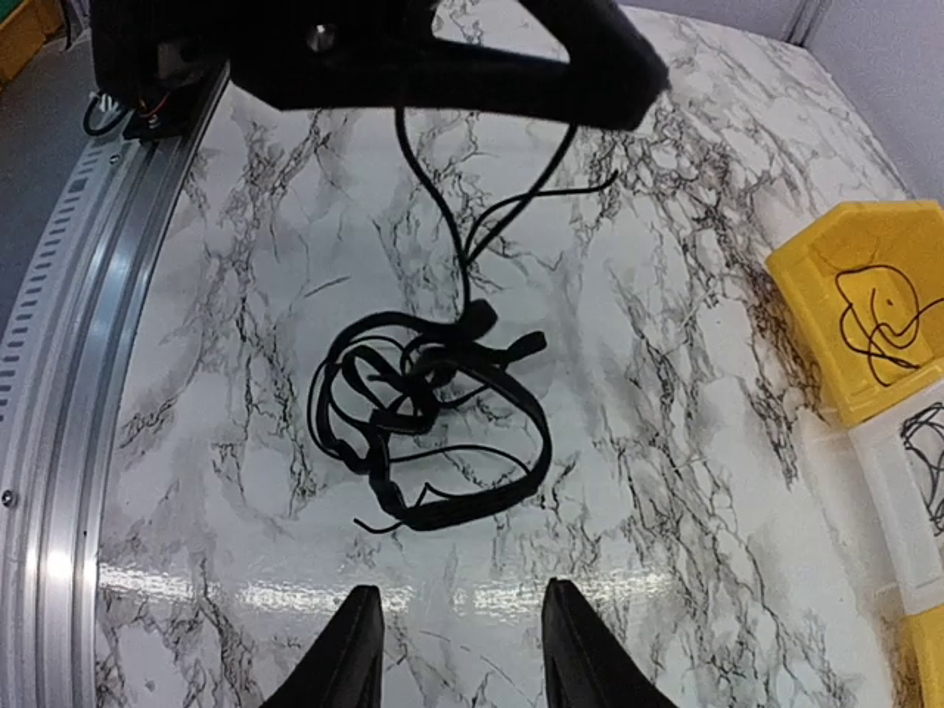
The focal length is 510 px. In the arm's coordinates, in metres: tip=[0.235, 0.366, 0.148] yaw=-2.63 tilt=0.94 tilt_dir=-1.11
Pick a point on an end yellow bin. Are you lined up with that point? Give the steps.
End yellow bin: at (860, 279)
Spot straight below the gripper: (445, 603)
Offset right in the image ≈ 0.324 m
Offset up in the image ≈ 0.194 m
Image right, in the arm's axes = (cos(yaw), sin(yaw)) = (cos(-2.63), sin(-2.63)) = (-0.872, -0.490)
Image up, in the arm's axes = (-sin(yaw), cos(yaw)) = (0.490, -0.872)
Move = offset right × image right + offset up × image up = 0.324 × (-0.872, -0.490) + 0.194 × (0.490, -0.872) = (-0.187, -0.328) m
Goal = tip + move = (0.235, 0.366) + (-0.187, -0.328) = (0.048, 0.038) m
Length of the move = √((-0.187)² + (-0.328)²) = 0.378 m
Lined up (within 0.02 m)? 0.378 ≥ 0.02, so no
